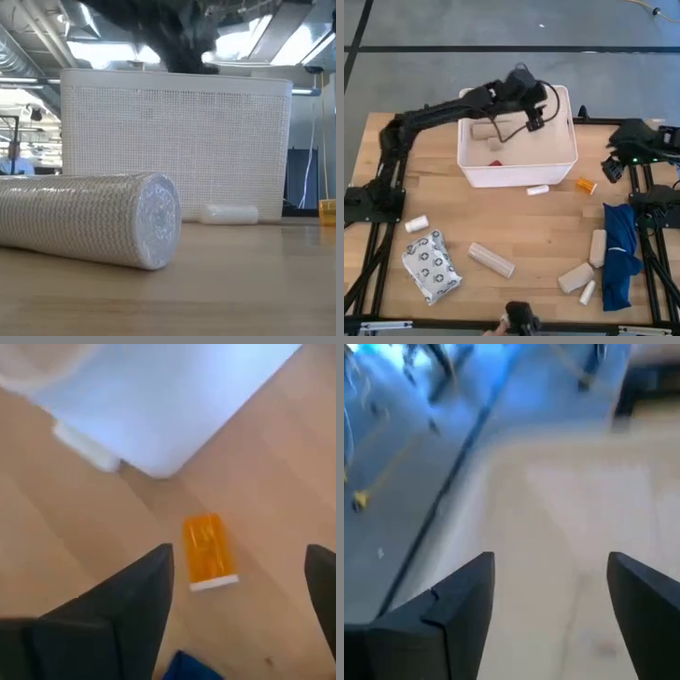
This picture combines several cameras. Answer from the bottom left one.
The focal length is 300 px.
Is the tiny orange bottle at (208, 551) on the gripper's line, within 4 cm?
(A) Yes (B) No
(B) No
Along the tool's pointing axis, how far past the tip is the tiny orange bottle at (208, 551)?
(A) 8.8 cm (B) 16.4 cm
(B) 16.4 cm
